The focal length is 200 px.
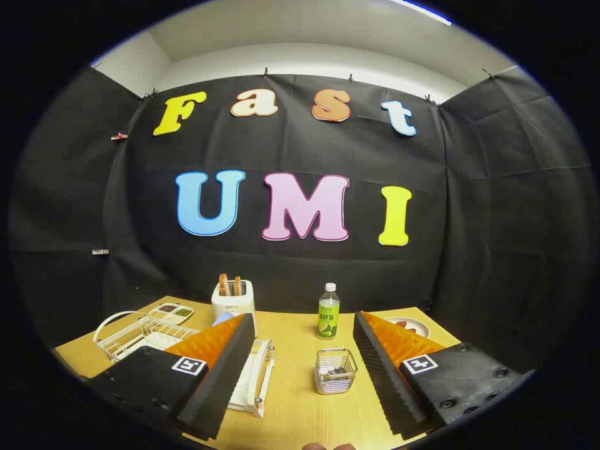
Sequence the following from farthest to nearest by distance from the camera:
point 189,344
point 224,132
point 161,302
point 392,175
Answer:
1. point 392,175
2. point 224,132
3. point 161,302
4. point 189,344

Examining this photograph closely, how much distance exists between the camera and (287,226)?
2.669 feet

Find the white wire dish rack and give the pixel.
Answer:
(143,335)

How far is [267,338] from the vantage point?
548mm

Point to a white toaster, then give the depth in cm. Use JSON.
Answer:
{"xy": [234, 301], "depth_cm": 49.7}

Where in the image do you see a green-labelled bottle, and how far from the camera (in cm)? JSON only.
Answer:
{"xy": [329, 312], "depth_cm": 52.4}

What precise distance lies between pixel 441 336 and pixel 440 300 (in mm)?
485

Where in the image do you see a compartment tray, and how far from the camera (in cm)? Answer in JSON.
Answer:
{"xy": [172, 310], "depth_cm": 59.9}

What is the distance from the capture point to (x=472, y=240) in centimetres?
73.3

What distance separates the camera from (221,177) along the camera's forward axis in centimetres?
79.1

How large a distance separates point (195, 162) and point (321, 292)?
85.8 centimetres

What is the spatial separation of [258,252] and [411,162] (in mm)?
882

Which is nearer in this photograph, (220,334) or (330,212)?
(220,334)

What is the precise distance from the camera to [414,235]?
874 millimetres

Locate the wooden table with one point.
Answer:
(293, 409)

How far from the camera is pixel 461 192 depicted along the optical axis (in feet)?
2.66

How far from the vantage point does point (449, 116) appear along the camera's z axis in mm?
820

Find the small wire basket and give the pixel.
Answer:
(335,370)

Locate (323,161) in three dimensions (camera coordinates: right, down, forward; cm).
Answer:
(9.9, -31.4, 83.9)

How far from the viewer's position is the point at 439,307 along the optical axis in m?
0.83

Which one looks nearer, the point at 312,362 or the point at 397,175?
the point at 312,362

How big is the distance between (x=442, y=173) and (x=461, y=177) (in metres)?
0.12

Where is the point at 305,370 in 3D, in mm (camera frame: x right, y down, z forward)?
(10, 414, 385)
